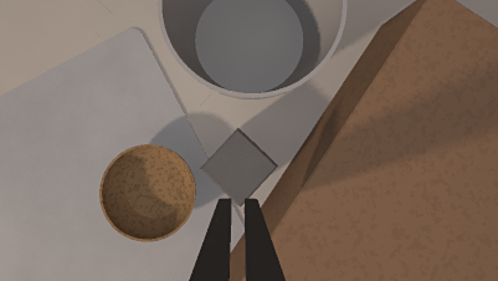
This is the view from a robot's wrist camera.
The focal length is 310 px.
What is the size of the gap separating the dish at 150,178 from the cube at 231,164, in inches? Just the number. 0.3
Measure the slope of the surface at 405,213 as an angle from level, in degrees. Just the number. 0
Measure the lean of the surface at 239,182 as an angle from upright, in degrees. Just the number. 90
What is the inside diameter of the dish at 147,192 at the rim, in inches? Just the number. 2.0
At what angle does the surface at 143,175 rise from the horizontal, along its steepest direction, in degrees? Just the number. 0
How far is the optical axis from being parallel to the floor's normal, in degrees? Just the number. 3
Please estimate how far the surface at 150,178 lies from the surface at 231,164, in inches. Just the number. 2.2
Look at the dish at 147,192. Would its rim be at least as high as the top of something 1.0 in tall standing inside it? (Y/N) N.
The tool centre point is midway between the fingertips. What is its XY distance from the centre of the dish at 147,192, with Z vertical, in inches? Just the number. 2.0
